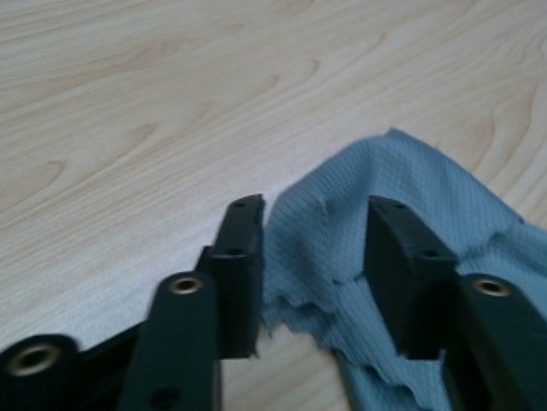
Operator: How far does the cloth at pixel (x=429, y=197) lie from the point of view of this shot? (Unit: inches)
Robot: 7.0
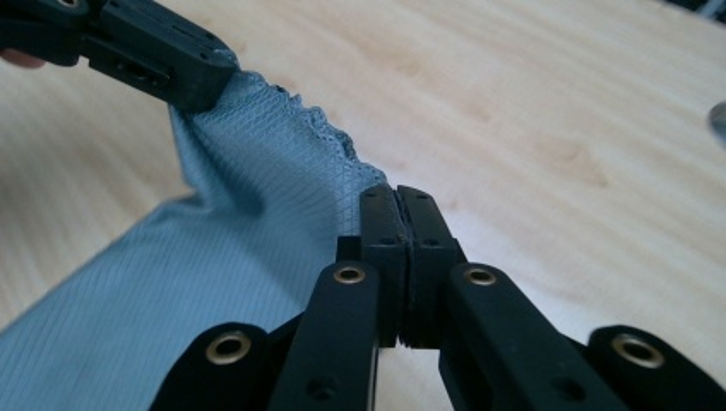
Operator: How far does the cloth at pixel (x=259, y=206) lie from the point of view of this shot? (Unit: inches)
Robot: 5.9
